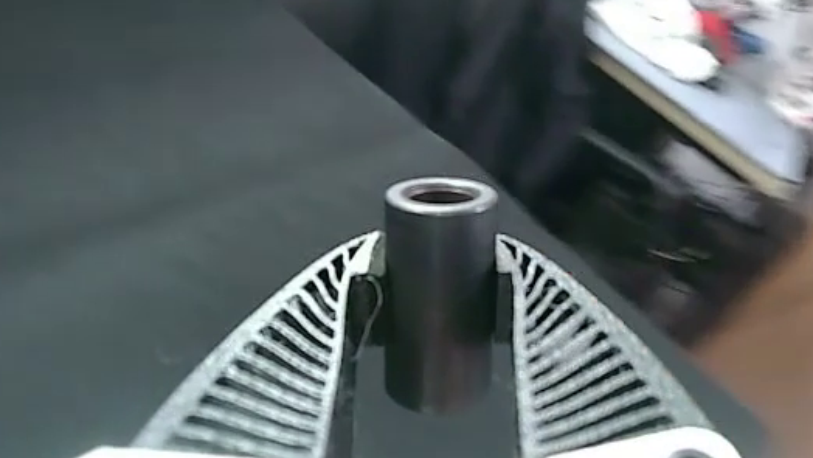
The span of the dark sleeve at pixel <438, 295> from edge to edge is 0.02 metres.
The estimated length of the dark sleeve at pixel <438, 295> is 0.04 metres.
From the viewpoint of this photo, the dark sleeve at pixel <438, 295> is 0.12 metres away.
